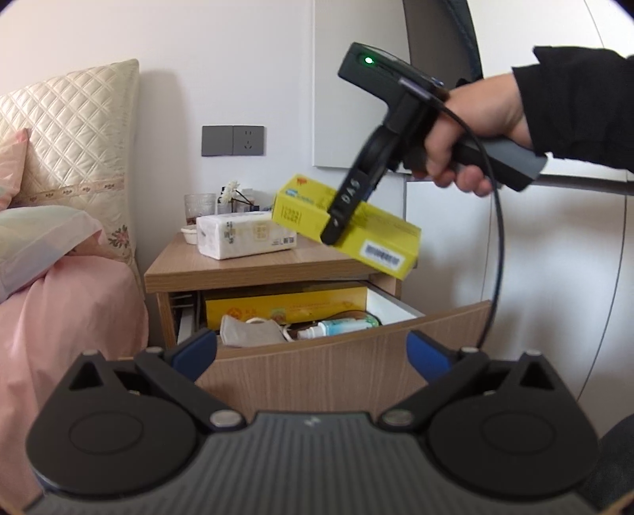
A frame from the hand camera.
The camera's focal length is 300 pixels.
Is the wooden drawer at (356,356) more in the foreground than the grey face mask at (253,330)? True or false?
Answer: true
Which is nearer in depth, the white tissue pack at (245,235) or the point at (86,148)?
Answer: the white tissue pack at (245,235)
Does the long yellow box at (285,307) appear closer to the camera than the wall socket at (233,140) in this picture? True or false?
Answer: true
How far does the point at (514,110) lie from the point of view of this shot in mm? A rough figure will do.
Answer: about 156 mm
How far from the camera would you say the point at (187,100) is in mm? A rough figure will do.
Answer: about 650 mm
